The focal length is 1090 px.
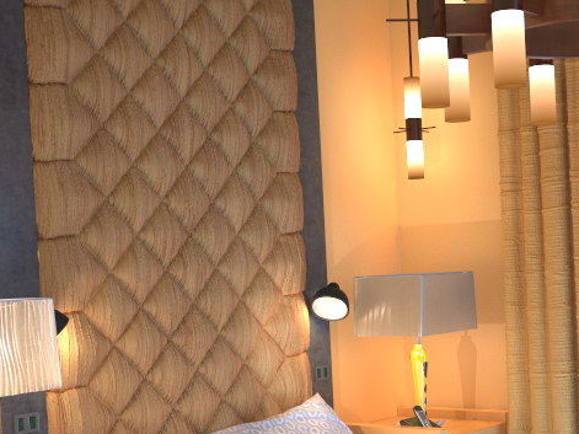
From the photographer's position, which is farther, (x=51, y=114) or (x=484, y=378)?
(x=484, y=378)

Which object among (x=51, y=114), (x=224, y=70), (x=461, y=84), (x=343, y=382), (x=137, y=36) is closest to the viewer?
(x=461, y=84)

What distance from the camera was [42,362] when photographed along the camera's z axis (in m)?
3.59

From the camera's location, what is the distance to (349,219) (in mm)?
5768

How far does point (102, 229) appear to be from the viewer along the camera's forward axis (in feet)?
14.5

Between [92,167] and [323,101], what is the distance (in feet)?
5.29

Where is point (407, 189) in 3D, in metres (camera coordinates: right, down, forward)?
(0.66, -0.15, 6.04)

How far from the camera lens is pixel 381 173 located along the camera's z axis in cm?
600

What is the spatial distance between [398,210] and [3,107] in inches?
100.0

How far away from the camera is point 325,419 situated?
16.5 feet

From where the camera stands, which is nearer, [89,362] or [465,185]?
[89,362]

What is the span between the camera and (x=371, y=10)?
19.8ft

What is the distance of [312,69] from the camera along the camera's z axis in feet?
18.2

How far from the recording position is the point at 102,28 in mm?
4514

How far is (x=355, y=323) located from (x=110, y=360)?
142 cm

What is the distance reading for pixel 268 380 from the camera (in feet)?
16.7

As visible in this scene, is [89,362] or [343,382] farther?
[343,382]

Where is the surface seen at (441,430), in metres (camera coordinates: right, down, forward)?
(0.72, 1.01, 5.07)

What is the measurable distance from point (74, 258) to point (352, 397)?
76.8 inches

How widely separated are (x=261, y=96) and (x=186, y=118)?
19.7 inches

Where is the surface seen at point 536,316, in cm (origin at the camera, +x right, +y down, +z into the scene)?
(121, 49, 525)

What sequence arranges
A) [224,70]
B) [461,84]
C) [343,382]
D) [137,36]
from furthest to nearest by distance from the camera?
[343,382], [224,70], [137,36], [461,84]

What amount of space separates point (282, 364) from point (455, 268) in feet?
3.93
